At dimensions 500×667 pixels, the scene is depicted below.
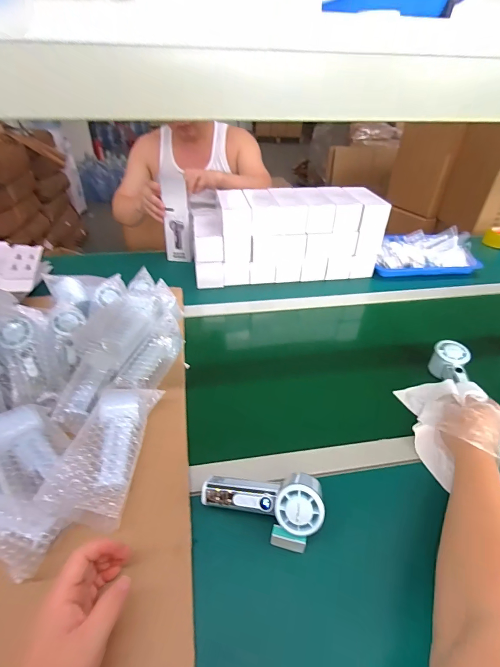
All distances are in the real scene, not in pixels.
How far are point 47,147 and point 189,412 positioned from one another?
7.392 feet

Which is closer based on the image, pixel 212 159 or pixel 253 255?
pixel 253 255

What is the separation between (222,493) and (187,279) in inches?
28.43

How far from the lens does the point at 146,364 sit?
1.993 ft

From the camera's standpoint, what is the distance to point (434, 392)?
1.909ft

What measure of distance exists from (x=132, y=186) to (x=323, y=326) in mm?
806

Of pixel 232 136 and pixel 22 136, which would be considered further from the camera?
pixel 22 136

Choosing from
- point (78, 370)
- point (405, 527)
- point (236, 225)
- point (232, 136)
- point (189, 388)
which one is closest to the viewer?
point (405, 527)

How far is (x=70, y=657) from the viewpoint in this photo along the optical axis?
0.285 m

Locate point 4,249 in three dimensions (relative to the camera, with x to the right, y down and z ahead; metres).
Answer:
(-0.624, -0.213, 0.855)

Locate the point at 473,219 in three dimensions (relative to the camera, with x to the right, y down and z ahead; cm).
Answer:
(118.9, -60.8, 178.7)

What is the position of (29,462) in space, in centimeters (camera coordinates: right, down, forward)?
(-29.0, 16.9, 44.2)

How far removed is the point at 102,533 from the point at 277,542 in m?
0.213

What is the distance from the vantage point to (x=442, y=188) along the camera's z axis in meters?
1.864

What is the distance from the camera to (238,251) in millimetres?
859

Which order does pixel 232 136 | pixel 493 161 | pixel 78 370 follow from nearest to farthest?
1. pixel 78 370
2. pixel 232 136
3. pixel 493 161

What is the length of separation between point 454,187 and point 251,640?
7.089 feet

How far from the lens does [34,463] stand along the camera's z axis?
17.40 inches

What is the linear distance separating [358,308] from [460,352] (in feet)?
1.460

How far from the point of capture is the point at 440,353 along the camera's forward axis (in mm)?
627

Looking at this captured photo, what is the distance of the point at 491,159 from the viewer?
5.477 ft

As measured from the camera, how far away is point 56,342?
586 mm
